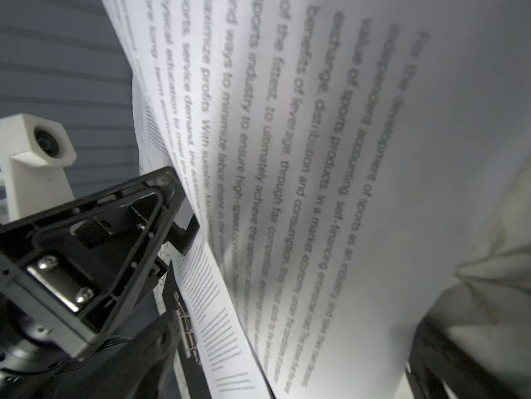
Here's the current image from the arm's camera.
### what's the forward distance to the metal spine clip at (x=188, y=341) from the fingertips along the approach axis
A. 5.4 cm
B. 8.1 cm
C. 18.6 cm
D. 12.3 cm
C. 18.6 cm

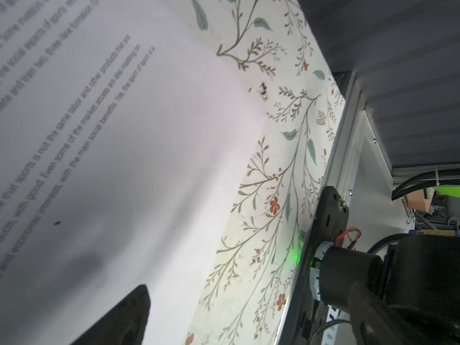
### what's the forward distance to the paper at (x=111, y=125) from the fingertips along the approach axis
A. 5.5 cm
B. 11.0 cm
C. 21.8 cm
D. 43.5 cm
A. 5.5 cm

